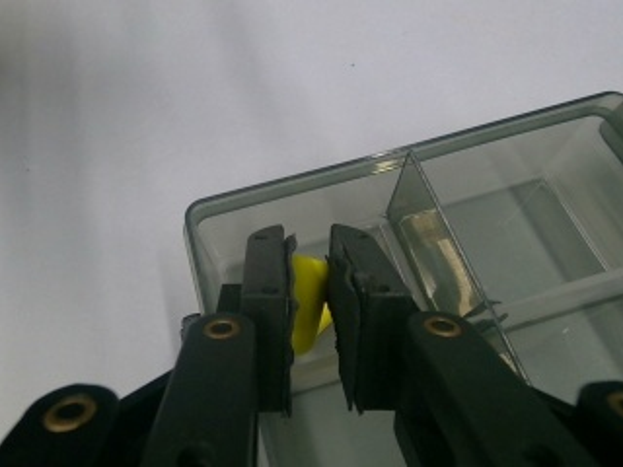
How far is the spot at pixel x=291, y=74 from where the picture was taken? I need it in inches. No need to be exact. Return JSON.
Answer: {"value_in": 7}
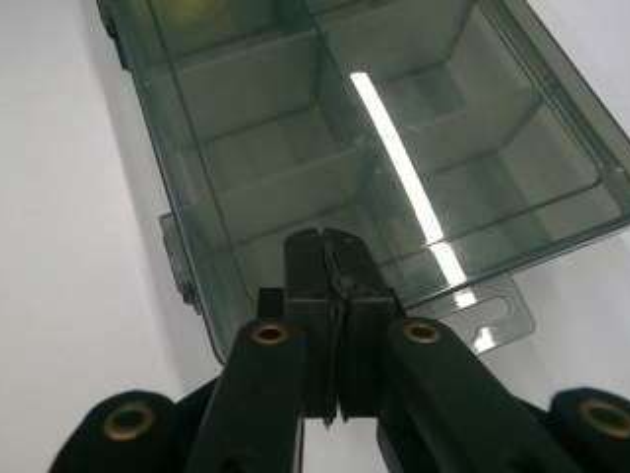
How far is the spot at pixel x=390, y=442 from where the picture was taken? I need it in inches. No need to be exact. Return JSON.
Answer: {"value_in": 3}
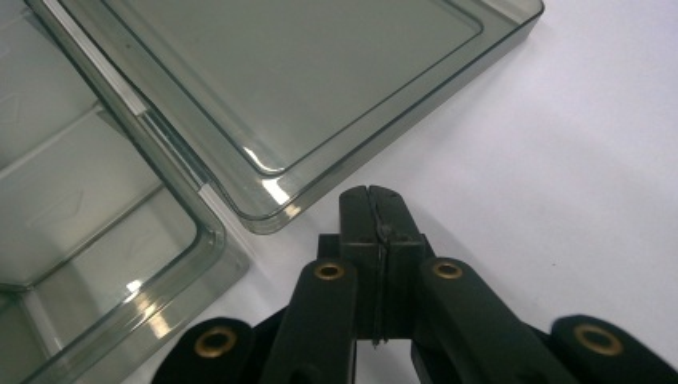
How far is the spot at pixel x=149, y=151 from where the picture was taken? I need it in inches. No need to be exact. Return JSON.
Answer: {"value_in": 3}
